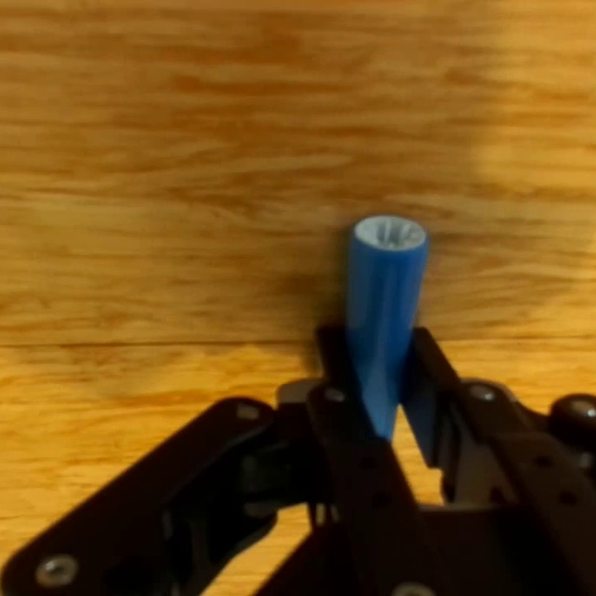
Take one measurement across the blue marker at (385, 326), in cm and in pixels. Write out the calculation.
Physical span ≈ 1.6 cm
Edges: (345, 320), (412, 331)
Apparent span = √((412 - 345)² + (331 - 320)²) = 68 px
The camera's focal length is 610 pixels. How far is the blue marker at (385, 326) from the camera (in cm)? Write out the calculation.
Distance from the camera = focal length × physical span / apparent span = 610 × 1.6 / 68 = 14.4 cm
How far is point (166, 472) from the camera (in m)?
0.10
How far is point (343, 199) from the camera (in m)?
0.14
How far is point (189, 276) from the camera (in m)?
0.15
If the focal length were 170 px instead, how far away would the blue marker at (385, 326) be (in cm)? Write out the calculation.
Distance from the camera = focal length × physical span / apparent span = 170 × 1.6 / 68 = 4.0 cm
